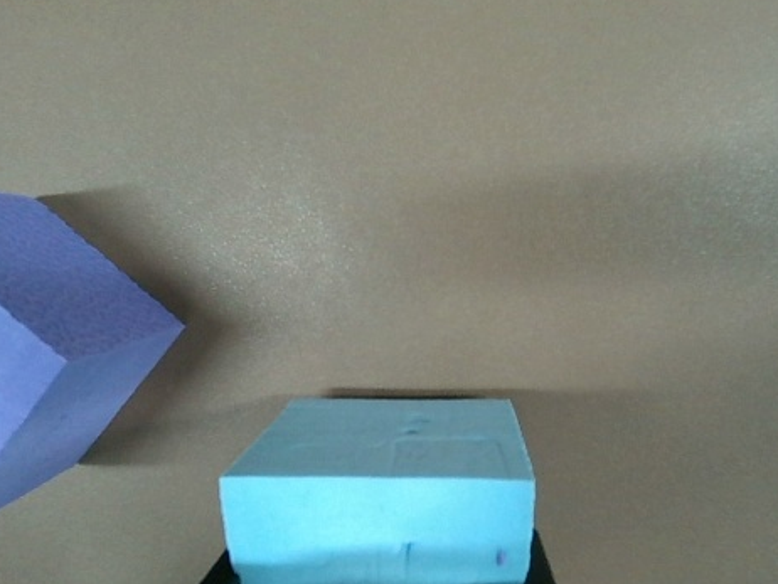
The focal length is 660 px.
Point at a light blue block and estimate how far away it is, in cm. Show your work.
Location: (379, 517)
Edge pixels: (233, 565), (527, 565)
Apparent size = 527 - 233 = 294 px
Actual size: about 5.9 cm
Depth = focal length * actual size / apparent size = 660 * 5.9 / 294 = 13.2 cm
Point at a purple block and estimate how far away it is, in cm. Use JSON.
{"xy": [21, 340], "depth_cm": 14.0}
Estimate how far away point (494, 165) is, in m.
0.185
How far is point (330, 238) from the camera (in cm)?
19.0
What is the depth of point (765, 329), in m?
0.186
